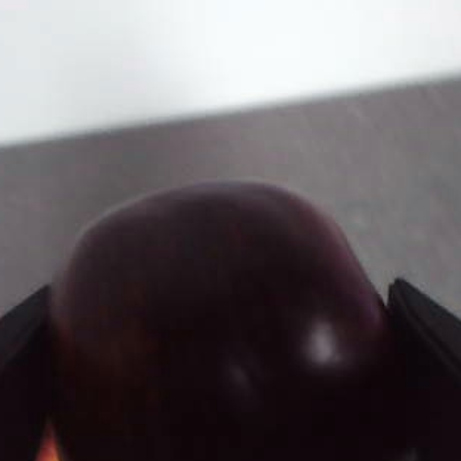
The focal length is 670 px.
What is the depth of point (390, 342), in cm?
10.6
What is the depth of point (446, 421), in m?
0.096
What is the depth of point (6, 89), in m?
0.627
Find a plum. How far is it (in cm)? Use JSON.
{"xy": [225, 340], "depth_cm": 8.7}
